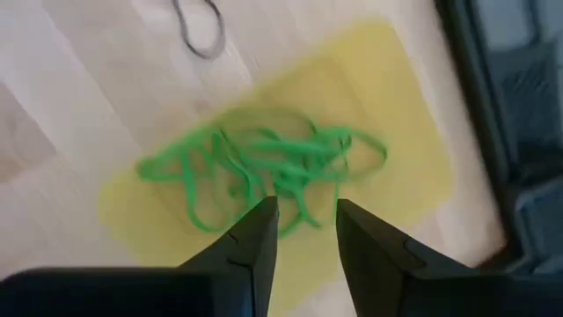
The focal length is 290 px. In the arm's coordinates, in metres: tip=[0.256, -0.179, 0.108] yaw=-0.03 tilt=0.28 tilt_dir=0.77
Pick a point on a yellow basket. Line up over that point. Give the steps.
Yellow basket: at (397, 105)
Going straight down, the gripper lands at: (269, 160)
Error right in the picture ≈ 0.108 m
Error up in the picture ≈ 0.043 m
Picture right, in the arm's axes = (cos(yaw), sin(yaw)) = (cos(-0.03), sin(-0.03)) = (1.000, -0.030)
Picture up, in the arm's axes = (-sin(yaw), cos(yaw)) = (0.030, 1.000)
Move = error right × picture right + error up × picture up = 0.108 × (1.000, -0.030) + 0.043 × (0.030, 1.000) = (0.109, 0.040) m
New position = tip + move = (0.256, -0.179) + (0.109, 0.040) = (0.365, -0.139) m
Distance to move = √(0.109² + 0.040²) = 0.116 m
Lined up before the move (within 0.02 m)? 0.116 ≥ 0.02, so no
